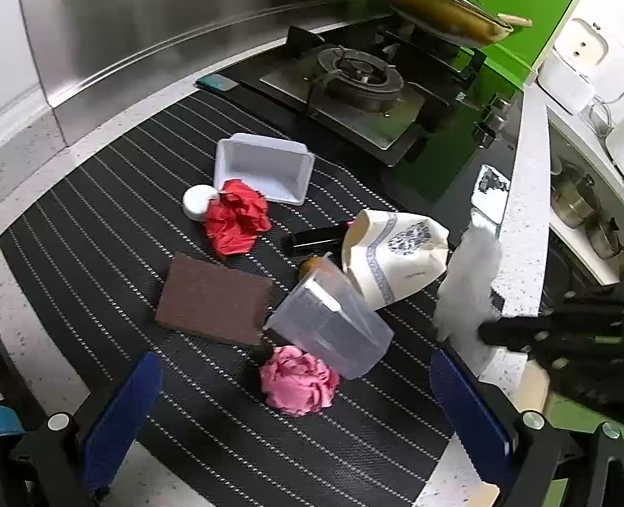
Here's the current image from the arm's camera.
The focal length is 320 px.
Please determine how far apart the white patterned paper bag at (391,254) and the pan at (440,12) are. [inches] It's about 19.8 in.
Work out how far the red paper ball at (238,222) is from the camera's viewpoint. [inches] Somewhere near 9.6 in.
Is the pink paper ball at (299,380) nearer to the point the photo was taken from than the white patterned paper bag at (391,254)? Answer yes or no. Yes.
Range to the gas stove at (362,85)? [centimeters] Estimated at 36.3 cm.
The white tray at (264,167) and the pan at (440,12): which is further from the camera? The pan sits farther back.
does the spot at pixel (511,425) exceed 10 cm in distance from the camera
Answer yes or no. No.
